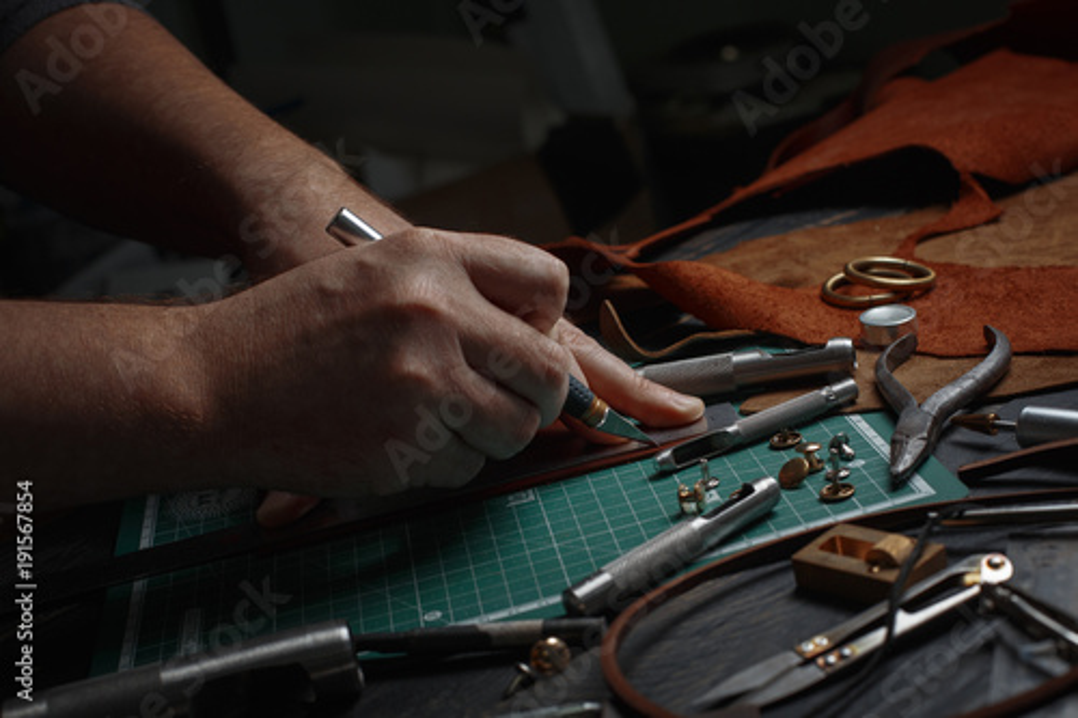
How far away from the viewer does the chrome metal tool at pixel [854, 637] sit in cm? I'd estimate 51.9 centimeters.
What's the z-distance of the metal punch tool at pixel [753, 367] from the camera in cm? 68.5 centimeters from the camera.
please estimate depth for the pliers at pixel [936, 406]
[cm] Maybe 62.8 centimeters.
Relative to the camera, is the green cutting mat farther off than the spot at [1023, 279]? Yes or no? no
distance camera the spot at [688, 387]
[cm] Around 69.2 centimeters.
